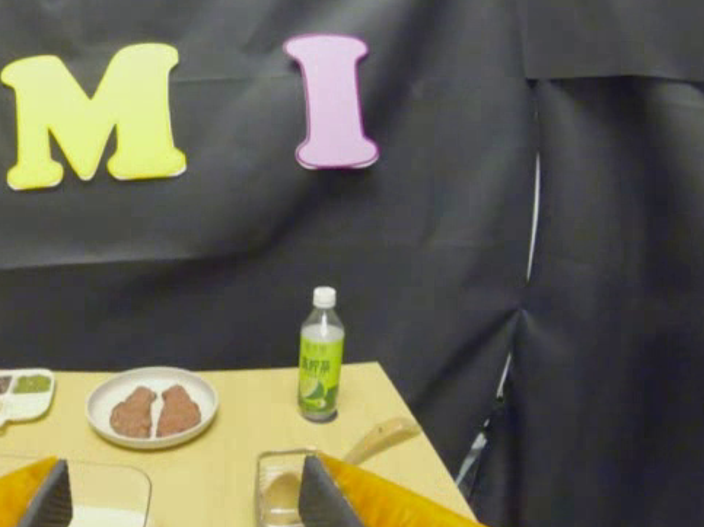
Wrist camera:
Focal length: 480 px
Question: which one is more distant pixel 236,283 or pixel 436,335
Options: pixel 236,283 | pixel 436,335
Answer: pixel 436,335

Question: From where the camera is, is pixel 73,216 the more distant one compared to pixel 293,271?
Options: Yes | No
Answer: No

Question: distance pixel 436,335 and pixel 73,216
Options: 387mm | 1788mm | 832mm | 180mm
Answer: 832mm

